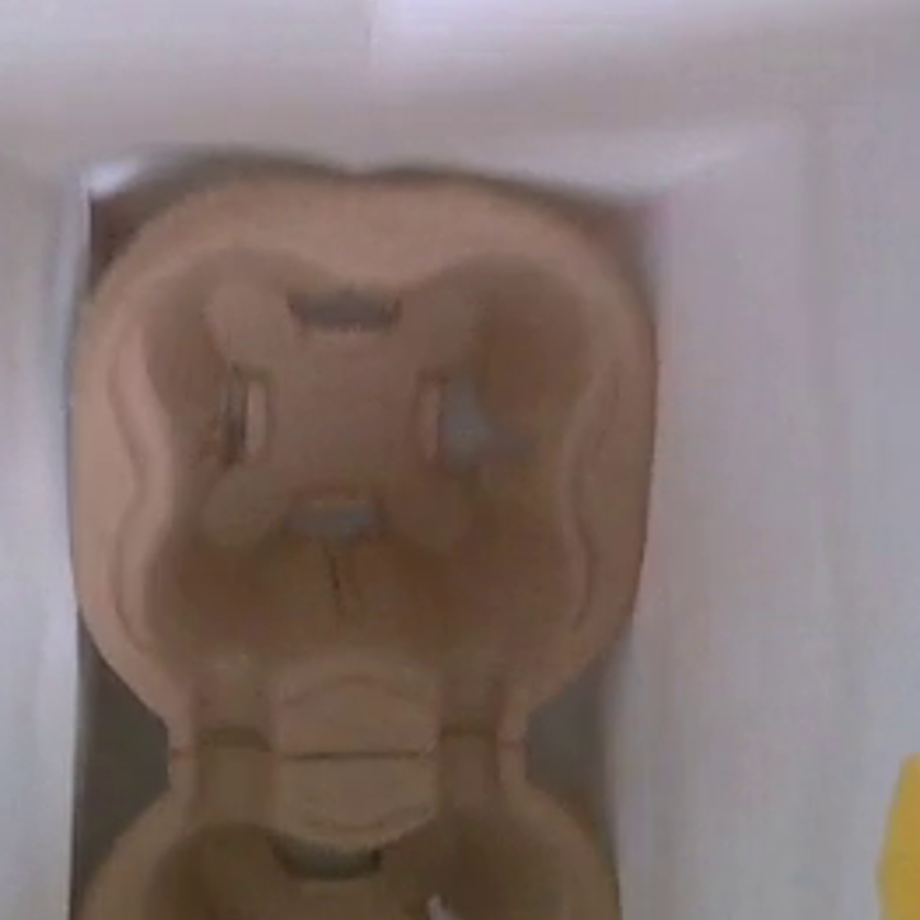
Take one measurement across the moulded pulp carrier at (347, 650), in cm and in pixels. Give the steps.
Physical size: about 9.9 cm
Edge pixels: (83, 648), (615, 653)
Size in the image = sqrt((615 - 83)^2 + (653 - 648)^2) = 532 px
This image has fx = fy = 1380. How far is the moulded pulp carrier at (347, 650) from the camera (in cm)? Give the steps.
Depth = focal length * physical size / size in the image = 1380 * 9.9 / 532 = 25.7 cm
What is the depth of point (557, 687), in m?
0.260
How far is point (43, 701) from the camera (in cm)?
23.1
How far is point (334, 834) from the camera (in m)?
0.257
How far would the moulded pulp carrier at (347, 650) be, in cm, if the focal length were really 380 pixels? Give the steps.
Depth = focal length * physical size / size in the image = 380 * 9.9 / 532 = 7.1 cm
